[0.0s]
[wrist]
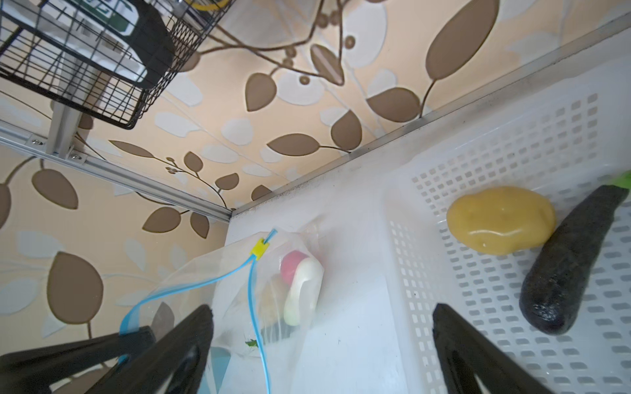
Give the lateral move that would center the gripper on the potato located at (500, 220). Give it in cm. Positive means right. +18.2
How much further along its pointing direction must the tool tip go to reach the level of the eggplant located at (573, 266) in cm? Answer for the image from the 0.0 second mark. 8.1
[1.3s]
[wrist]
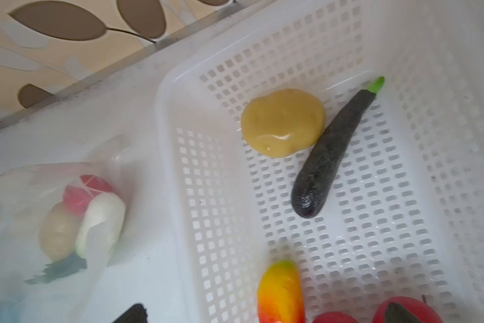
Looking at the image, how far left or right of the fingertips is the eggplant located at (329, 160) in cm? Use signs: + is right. +6.7
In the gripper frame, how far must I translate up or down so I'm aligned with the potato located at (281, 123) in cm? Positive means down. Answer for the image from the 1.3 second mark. -2.7
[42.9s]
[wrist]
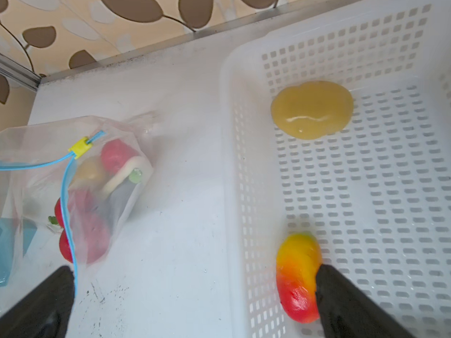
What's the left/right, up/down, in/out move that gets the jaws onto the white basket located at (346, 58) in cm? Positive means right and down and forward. +18.2, -4.0, +23.5
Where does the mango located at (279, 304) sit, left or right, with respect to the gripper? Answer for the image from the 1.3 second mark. right
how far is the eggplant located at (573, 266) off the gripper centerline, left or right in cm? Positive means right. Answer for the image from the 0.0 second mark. +22.1
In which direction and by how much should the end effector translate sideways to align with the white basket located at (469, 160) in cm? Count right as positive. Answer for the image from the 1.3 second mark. +15.5
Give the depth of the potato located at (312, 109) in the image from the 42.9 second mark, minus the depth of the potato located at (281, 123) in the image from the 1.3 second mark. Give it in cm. 4.0
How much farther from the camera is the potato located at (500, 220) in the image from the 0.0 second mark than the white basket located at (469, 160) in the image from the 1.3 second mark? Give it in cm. 4.6
